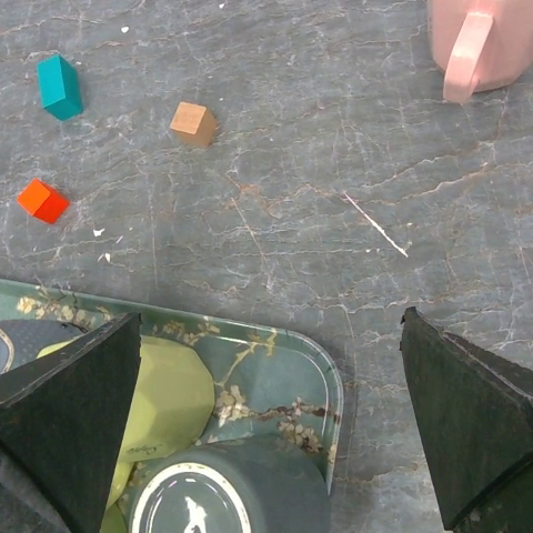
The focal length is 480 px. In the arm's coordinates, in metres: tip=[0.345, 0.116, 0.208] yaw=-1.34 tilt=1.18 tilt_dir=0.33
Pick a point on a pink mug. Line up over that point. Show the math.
Pink mug: pixel (488, 33)
Where the gripper would land: (341, 367)
Offset right in the picture ≈ 0.098 m
Offset up in the picture ≈ 0.170 m
Picture right, in the arm's axes = (cos(yaw), sin(yaw)) = (cos(-1.34), sin(-1.34)) = (0.229, -0.973)
Picture up, in the arm's axes = (-sin(yaw), cos(yaw)) = (0.973, 0.229)
Move = offset right × picture right + offset up × picture up = 0.098 × (0.229, -0.973) + 0.170 × (0.973, 0.229) = (0.188, -0.056) m
Target = tip + move = (0.345, 0.116) + (0.188, -0.056) = (0.533, 0.060) m
Distance to move = √(0.188² + (-0.056)²) = 0.196 m
Lined up already (within 0.02 m)? 0.196 ≥ 0.02, so no
